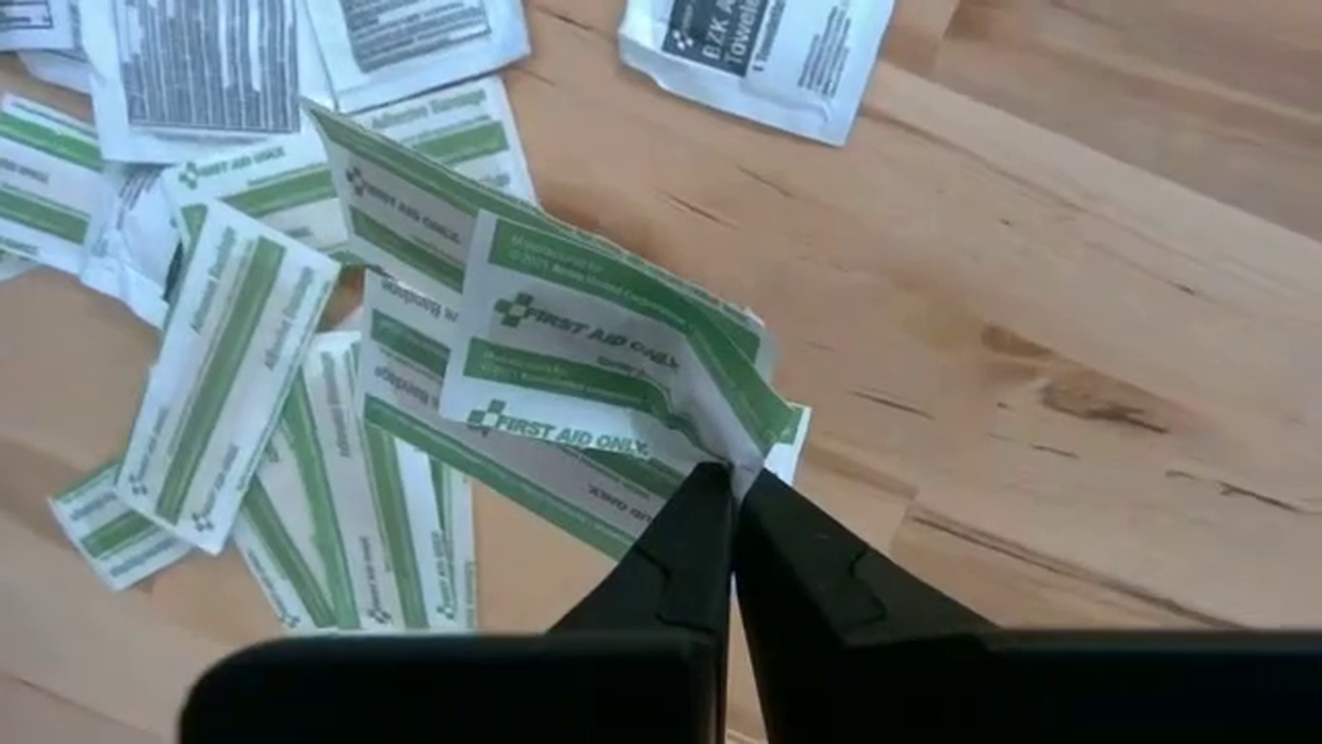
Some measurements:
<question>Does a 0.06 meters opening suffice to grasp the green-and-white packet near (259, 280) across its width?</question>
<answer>yes</answer>
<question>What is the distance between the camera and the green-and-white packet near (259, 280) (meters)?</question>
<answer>0.171 meters</answer>
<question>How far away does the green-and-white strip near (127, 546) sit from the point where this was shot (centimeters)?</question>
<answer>19.9 centimeters</answer>
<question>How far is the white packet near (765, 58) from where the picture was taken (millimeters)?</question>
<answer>152 millimeters</answer>
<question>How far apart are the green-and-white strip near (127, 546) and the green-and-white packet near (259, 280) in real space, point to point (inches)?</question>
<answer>3.9 inches</answer>
